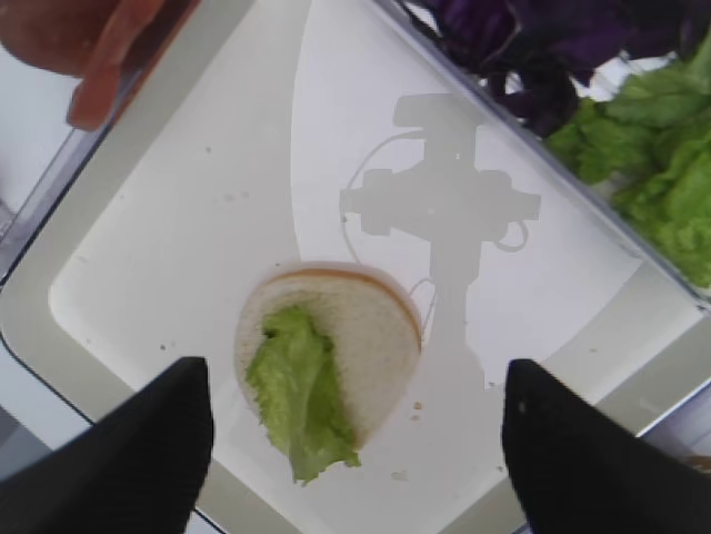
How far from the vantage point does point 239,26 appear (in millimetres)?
234

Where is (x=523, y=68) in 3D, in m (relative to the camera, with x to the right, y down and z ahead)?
(0.063, -0.069, 0.207)

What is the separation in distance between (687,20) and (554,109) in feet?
0.167

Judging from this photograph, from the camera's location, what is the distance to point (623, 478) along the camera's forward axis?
7.4 cm

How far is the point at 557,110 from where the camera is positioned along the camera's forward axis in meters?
0.212

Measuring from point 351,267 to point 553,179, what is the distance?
0.096m

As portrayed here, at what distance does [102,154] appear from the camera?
0.772ft

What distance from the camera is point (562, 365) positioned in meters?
0.249

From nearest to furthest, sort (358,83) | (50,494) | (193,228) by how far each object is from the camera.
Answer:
1. (50,494)
2. (358,83)
3. (193,228)

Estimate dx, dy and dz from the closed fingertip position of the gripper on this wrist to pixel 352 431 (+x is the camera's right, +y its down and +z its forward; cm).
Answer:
(-0.3, 5.1, 13.5)

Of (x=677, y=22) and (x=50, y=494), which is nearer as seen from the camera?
(x=50, y=494)

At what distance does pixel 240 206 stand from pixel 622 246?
0.558ft

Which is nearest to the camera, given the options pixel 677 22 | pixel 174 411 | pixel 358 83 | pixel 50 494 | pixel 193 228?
pixel 50 494

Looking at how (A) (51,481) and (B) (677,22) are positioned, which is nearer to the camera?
(A) (51,481)

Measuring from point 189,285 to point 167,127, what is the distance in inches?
2.97

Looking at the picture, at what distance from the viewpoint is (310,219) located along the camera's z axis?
0.820 feet

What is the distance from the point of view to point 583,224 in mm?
233

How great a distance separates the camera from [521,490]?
108mm

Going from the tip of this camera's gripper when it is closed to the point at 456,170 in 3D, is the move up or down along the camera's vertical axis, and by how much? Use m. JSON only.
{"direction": "up", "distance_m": 0.067}

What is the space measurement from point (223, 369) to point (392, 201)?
122 mm

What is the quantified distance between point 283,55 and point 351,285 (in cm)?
10.4

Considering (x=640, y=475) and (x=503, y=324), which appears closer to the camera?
(x=640, y=475)

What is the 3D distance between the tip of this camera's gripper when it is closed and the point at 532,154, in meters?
0.110

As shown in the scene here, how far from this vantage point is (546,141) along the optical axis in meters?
0.215

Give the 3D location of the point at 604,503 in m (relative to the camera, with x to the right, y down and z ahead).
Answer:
(0.034, 0.035, 0.075)

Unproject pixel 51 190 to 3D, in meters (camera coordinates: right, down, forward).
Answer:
(-0.131, -0.025, 0.234)

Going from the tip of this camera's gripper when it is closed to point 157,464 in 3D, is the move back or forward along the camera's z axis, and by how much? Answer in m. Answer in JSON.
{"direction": "back", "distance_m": 0.028}
